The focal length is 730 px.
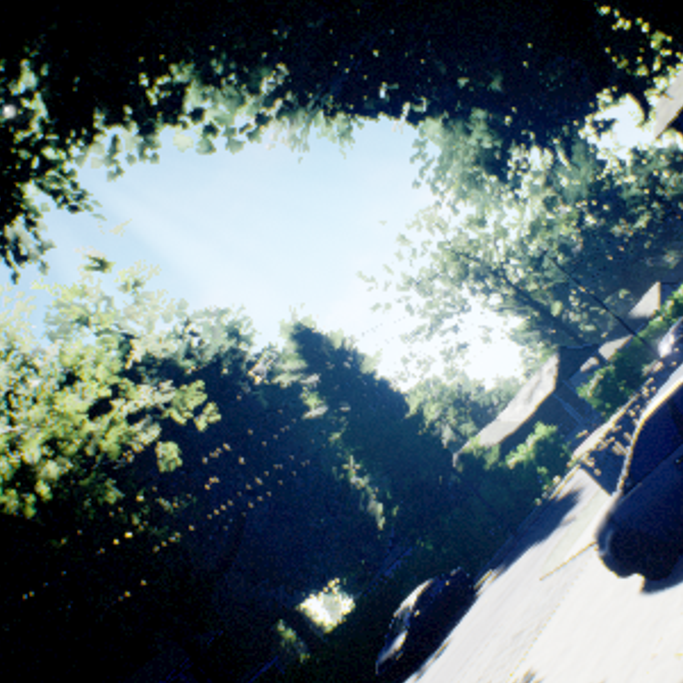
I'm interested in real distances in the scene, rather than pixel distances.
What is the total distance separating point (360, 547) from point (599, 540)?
63882 mm

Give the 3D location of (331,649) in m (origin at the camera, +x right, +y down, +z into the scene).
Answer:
(-0.22, 11.68, 28.11)

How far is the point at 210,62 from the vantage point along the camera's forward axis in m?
16.1

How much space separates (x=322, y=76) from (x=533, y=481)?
26161 millimetres

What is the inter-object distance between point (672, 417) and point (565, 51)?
17.1 m

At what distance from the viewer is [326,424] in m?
65.5

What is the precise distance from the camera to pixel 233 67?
16370 millimetres

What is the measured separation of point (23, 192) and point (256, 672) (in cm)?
3347

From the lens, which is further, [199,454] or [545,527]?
[199,454]

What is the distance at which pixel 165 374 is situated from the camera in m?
57.1

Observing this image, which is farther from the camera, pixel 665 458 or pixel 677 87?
pixel 677 87

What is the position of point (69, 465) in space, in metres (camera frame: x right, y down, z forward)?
(-11.64, 5.38, 33.38)

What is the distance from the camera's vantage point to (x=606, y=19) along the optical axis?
21785 mm

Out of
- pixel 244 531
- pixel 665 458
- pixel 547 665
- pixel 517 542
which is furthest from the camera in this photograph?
pixel 244 531

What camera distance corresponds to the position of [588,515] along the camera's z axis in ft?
58.4

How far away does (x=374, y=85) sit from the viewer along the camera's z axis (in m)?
21.3

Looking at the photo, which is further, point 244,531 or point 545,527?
point 244,531

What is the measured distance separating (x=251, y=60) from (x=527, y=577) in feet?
47.9

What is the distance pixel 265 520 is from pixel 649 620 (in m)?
58.5

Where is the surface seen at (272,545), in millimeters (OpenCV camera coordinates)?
(-5483, 17199, 63083)

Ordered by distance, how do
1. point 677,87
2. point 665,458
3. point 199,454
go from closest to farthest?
1. point 665,458
2. point 677,87
3. point 199,454

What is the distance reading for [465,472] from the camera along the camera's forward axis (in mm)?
42072

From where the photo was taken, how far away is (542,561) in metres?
19.1
